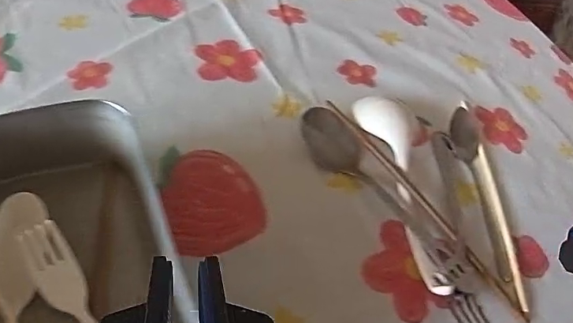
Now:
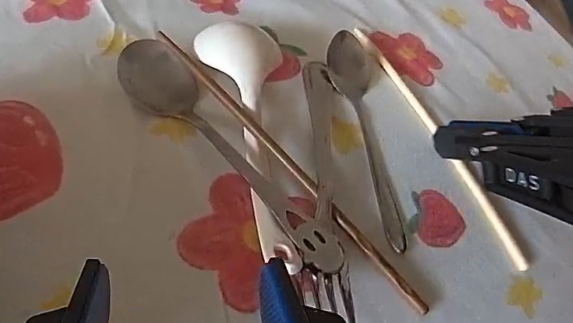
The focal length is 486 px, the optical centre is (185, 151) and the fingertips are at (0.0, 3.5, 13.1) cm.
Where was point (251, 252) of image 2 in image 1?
[413, 279]
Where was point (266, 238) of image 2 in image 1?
[425, 269]
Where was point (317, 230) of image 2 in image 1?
[458, 264]
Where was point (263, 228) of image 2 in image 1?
[421, 261]
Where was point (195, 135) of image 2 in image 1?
[364, 188]
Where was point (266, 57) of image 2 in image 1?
[411, 129]
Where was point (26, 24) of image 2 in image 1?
[202, 81]
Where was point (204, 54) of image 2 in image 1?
[364, 123]
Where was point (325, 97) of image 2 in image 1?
[449, 161]
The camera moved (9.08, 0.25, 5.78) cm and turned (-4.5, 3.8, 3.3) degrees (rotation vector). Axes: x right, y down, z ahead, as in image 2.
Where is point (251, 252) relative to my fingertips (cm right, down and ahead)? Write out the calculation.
In image 1: (413, 279)
Lens distortion: too large to triangulate
Depth by eye ~ 21.3 cm
Right of the camera = (x - centre x) * depth / focal length = (251 - 185) * 21.3 / 486 = 2.9 cm
Down from the camera = (y - centre y) * depth / focal length = (252 - 151) * 21.3 / 486 = 4.4 cm
Offset = (right, down, depth) - fingertips = (2.9, 4.4, 21.3) - (0.0, 3.5, 13.1) = (2.9, 0.9, 8.2) cm
If I closed now, would that point be between the fingertips? no
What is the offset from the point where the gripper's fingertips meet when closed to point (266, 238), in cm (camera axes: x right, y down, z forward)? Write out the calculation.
In image 1: (425, 269)
Lens distortion: too large to triangulate
Depth by eye ~ 20.9 cm
Right of the camera = (x - centre x) * depth / focal length = (266 - 185) * 20.9 / 486 = 3.5 cm
Down from the camera = (y - centre y) * depth / focal length = (238 - 151) * 20.9 / 486 = 3.7 cm
Offset = (right, down, depth) - fingertips = (3.5, 3.7, 20.9) - (0.0, 3.5, 13.1) = (3.5, 0.2, 7.8) cm
If I closed now, would that point be between the fingertips? no
